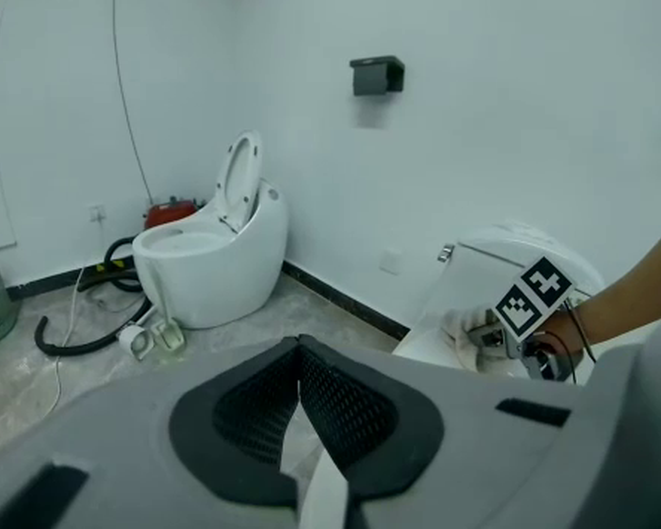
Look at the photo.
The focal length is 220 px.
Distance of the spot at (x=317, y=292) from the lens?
approx. 125.2 centimeters

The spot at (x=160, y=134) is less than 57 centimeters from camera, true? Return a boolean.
false

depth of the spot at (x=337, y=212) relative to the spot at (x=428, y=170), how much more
approx. 28.5 centimeters

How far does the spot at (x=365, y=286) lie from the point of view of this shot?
approx. 107.3 centimeters

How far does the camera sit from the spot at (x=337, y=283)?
approx. 117.3 centimeters

